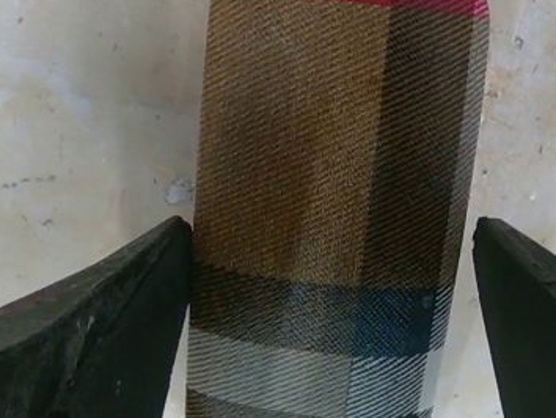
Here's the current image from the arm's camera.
Query: fingertips to the plaid case @ (344,73) under 8 centimetres? Answer in JSON.
Result: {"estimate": true}
